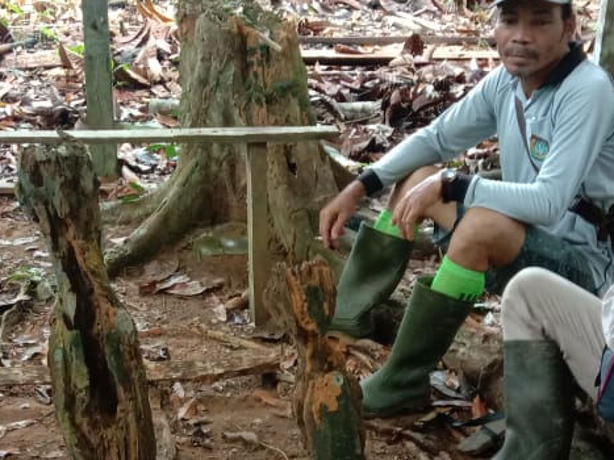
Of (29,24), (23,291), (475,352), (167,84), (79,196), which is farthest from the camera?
(29,24)

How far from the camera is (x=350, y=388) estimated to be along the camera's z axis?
318 centimetres

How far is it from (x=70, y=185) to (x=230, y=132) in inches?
80.7

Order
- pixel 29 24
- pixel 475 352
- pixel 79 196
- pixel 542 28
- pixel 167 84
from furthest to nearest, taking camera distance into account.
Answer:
pixel 29 24 > pixel 167 84 > pixel 475 352 > pixel 542 28 > pixel 79 196

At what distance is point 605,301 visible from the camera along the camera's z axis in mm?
2865

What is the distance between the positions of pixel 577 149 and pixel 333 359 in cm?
107

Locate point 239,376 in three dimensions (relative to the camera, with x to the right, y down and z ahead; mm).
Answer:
(-290, 636, 4271)

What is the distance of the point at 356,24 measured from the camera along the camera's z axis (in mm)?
10095

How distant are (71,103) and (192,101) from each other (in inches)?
116

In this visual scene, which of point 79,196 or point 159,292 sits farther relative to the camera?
point 159,292

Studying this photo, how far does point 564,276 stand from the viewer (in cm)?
361

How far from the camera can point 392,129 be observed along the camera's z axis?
7.25 metres

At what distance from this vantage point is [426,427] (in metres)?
3.87

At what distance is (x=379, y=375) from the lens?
12.8ft

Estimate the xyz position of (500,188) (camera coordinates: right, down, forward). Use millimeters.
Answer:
(635, -130, 3437)

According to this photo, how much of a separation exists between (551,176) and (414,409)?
1.07 m

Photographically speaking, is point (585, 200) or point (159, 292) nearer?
point (585, 200)

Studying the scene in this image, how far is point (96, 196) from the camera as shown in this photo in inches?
107

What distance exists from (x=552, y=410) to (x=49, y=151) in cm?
176

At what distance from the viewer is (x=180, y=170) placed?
5547 millimetres

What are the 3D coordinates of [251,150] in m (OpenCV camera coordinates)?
(-0.26, -0.37, 4.73)

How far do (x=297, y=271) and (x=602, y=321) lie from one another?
89 cm

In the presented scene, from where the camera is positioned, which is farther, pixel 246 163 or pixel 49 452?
pixel 246 163
